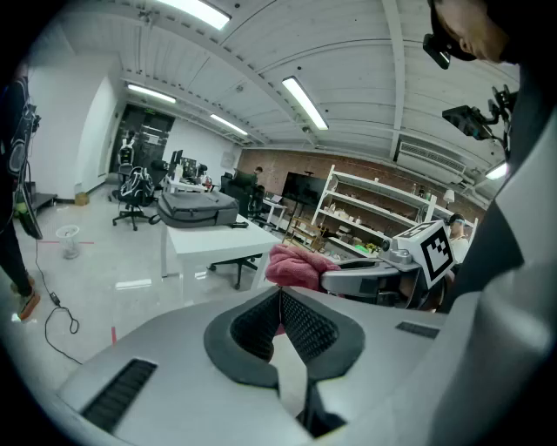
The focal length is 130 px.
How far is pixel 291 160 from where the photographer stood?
4.017 m

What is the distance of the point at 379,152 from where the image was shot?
2.470 m

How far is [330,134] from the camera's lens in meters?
2.880

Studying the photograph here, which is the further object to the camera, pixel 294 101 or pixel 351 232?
pixel 351 232

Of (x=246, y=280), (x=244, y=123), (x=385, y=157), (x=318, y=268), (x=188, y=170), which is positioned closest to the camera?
(x=318, y=268)

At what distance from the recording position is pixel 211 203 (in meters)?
0.687

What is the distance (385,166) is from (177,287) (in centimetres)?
419.2

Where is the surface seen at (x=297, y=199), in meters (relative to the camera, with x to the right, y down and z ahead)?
(0.459, -0.614, 3.342)

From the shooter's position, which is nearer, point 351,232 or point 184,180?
point 184,180

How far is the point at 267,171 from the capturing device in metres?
4.587

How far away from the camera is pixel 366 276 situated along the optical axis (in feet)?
0.456

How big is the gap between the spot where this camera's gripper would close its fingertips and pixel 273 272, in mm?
78

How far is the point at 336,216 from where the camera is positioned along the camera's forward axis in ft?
8.351

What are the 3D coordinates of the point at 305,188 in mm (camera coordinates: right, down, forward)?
(661, -856, 3193)

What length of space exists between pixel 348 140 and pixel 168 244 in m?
4.242

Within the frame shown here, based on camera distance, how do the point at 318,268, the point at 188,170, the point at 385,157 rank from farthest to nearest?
the point at 385,157 → the point at 188,170 → the point at 318,268

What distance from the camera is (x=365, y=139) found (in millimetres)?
2416

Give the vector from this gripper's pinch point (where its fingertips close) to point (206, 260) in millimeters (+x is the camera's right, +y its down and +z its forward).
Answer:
(-305, 99, 378)

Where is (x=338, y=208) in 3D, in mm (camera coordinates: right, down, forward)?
(1424, -339, 2980)

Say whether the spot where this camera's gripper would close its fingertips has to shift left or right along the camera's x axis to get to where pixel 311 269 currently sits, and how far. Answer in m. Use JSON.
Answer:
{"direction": "right", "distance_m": 0.036}

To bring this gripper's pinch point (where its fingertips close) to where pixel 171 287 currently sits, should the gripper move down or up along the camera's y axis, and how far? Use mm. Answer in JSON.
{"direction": "down", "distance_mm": 551}

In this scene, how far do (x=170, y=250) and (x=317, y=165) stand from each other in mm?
3804

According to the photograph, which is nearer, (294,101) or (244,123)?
(294,101)

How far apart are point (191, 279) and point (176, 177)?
6.570 ft

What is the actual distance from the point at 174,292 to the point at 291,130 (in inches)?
169.87

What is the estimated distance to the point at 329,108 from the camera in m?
1.932

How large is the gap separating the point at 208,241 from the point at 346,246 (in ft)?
8.093
